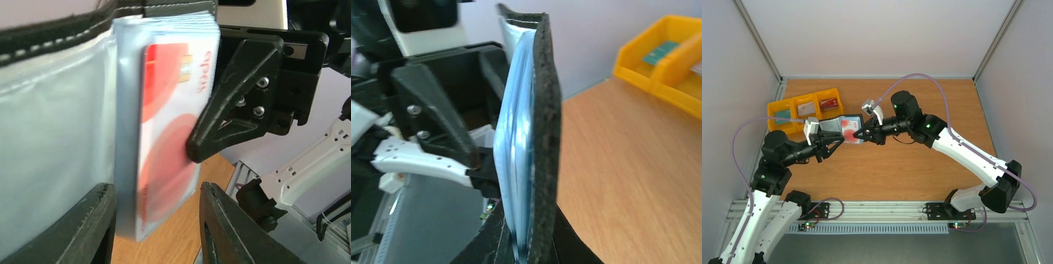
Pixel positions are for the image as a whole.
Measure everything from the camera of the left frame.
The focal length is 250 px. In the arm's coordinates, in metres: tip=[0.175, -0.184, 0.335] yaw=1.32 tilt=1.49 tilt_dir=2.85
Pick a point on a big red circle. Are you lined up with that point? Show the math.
Big red circle: pixel (167, 147)
Spot straight below the gripper: (136, 220)
Error right in the picture ≈ 0.001 m
Error up in the picture ≈ 0.021 m
Picture right, in the arm's axes = (cos(yaw), sin(yaw)) = (cos(1.32), sin(1.32)) = (0.248, 0.969)
Picture up, in the arm's axes = (-sin(yaw), cos(yaw)) = (-0.969, 0.248)
Move = error right × picture right + error up × picture up = 0.001 × (0.248, 0.969) + 0.021 × (-0.969, 0.248) = (-0.020, 0.006) m
New position = tip + move = (0.175, -0.184) + (-0.020, 0.006) = (0.155, -0.178) m
Distance to move = √((-0.020)² + 0.006²) = 0.021 m
Lined up (within 0.02 m)? 0.021 ≥ 0.02, so no
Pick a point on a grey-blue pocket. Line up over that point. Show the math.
Grey-blue pocket: pixel (28, 147)
Spot straight below the gripper: (136, 220)
Error right in the picture ≈ -0.046 m
Error up in the picture ≈ -0.015 m (measured parallel to the ground, though from here the point appears above the landing spot)
Picture right, in the arm's axes = (cos(yaw), sin(yaw)) = (cos(1.32), sin(1.32)) = (0.248, 0.969)
Picture up, in the arm's axes = (-sin(yaw), cos(yaw)) = (-0.969, 0.248)
Move = error right × picture right + error up × picture up = -0.046 × (0.248, 0.969) + (-0.015) × (-0.969, 0.248) = (0.003, -0.048) m
New position = tip + move = (0.175, -0.184) + (0.003, -0.048) = (0.178, -0.232) m
Distance to move = √(0.003² + (-0.048)²) = 0.048 m
Lined up to begin with (within 0.02 m)? 0.048 ≥ 0.02, so no
